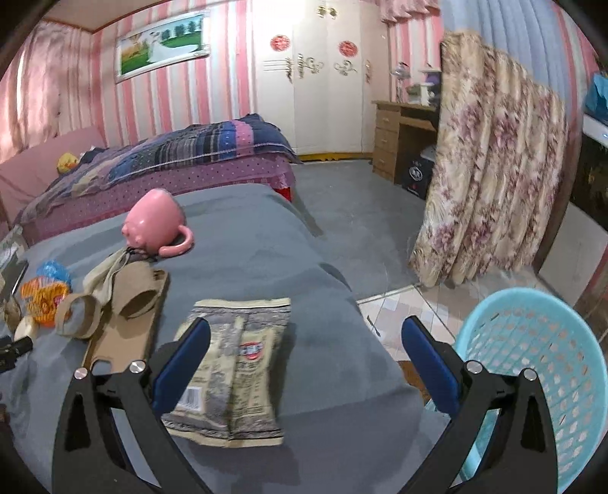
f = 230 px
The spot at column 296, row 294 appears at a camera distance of 8 inches.
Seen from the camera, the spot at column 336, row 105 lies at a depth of 87 inches.
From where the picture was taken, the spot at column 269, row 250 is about 10 inches away.
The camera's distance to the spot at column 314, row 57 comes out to 73 inches.
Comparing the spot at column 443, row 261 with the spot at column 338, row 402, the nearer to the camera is the spot at column 338, row 402.
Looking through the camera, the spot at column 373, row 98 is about 88 inches away.
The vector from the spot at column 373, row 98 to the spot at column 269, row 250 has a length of 110 inches.
